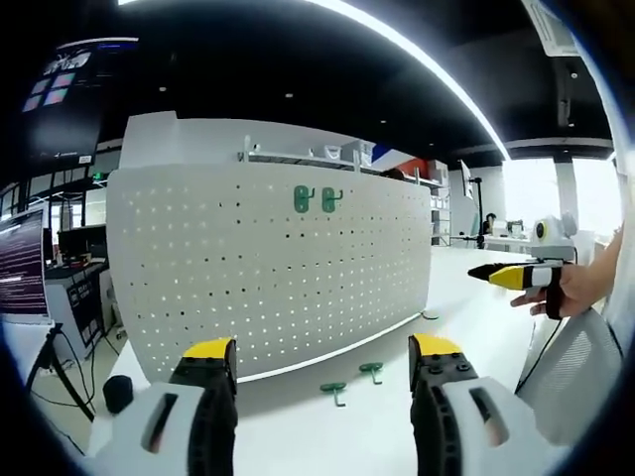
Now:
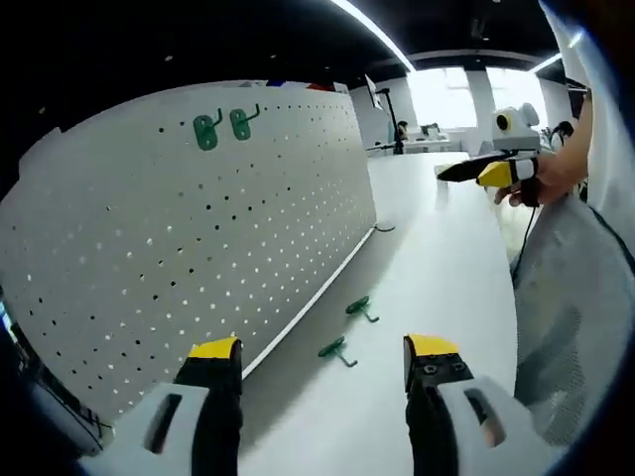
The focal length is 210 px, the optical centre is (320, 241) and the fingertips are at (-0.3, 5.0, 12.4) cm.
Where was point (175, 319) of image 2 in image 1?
[233, 313]
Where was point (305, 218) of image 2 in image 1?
[358, 286]
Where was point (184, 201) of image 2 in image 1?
[272, 241]
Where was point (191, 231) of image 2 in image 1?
[271, 263]
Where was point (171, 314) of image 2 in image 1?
[231, 308]
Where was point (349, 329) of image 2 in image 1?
[354, 382]
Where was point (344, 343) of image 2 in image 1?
[344, 389]
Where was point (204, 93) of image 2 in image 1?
[308, 169]
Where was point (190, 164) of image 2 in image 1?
[285, 218]
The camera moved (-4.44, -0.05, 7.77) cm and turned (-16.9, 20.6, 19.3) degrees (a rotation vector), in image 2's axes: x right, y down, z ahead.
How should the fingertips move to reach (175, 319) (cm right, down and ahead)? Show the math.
Match in image 1: (233, 313)
Lens distortion: too large to triangulate
Estimated depth ≈ 17.7 cm
Right of the camera ≈ -15.8 cm
Down from the camera ≈ 8.5 cm
From the fingertips = (right, down, depth) - fingertips = (-15.8, 8.5, 17.7) - (-0.3, 5.0, 12.4) = (-15.5, 3.5, 5.3) cm
Would the fingertips close on that exact spot? no
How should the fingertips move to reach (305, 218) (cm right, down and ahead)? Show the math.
Match in image 1: (358, 286)
Lens distortion: small
Corrected for the turn = (358, 286) rotated by (16.9, -20.6, -19.3) degrees = (285, 222)
Shift in x = 285 - 305 = -20 px
Pixels from centre = 285 - 320 = -35 px
Depth = (focal length × move right - pixels from centre × move ahead) / shift = (210 × (-4.44) - (-35) × 7.77) / (-20) = (-932.4 - (-271.95)) / (-20) = -660.45 / (-20) = 33.0 cm
Right of the camera = (x - centre x) × depth / focal length = (305 - 320) × 33.0 / 210 = -2.4 cm
Down from the camera = (y - centre y) × depth / focal length = (218 - 241) × 33.0 / 210 = -3.6 cm
From the fingertips = (right, down, depth) - fingertips = (-2.4, -3.6, 33.0) - (-0.3, 5.0, 12.4) = (-2.1, -8.6, 20.6) cm
Would the fingertips close on that exact spot? no
